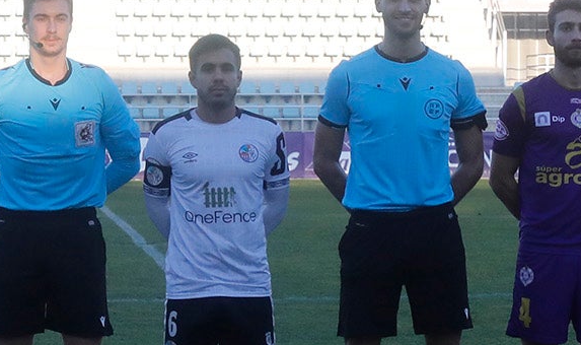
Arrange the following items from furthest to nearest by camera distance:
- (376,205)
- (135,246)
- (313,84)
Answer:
(313,84)
(135,246)
(376,205)

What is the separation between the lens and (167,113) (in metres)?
33.1

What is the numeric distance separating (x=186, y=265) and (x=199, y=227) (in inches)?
5.6

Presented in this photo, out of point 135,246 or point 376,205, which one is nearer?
point 376,205

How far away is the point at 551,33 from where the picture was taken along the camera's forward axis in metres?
5.75

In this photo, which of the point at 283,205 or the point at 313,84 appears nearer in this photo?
the point at 283,205

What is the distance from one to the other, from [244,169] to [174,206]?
12.0 inches

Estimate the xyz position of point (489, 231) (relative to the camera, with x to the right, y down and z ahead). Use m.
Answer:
(2.36, 0.70, 18.36)

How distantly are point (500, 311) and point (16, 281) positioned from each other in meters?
6.42

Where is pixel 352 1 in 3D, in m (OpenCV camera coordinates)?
(1.50, -4.14, 37.84)

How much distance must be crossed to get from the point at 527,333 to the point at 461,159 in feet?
2.27

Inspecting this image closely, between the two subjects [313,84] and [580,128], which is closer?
[580,128]

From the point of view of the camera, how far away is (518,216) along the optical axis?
19.7 ft

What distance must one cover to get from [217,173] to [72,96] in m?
0.60

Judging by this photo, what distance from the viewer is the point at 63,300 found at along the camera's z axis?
5677 mm

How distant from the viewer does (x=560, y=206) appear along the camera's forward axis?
5711 millimetres

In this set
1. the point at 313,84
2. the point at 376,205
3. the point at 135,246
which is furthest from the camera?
the point at 313,84

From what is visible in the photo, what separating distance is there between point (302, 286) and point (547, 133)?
7.53 m

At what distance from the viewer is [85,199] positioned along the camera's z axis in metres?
5.76

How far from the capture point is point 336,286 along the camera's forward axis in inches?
512

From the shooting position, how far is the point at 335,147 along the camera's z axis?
5812mm

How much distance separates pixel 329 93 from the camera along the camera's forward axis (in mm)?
5645

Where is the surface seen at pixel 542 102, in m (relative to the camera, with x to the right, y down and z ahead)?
(0.93, -0.26, 5.72)
